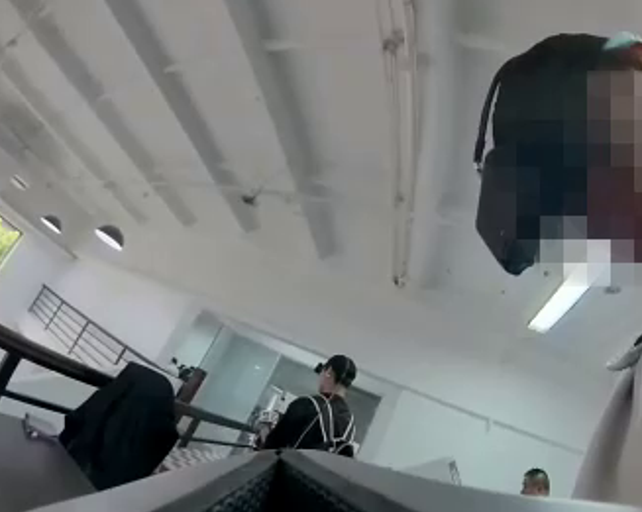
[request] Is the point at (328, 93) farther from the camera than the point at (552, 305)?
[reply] yes
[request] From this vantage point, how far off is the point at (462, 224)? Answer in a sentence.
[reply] The camera is 7.0 feet from the point at (462, 224).
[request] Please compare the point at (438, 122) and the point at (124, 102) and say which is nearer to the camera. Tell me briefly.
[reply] Should be the point at (438, 122).
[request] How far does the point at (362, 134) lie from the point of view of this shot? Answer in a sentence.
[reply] The depth is 6.8 feet.
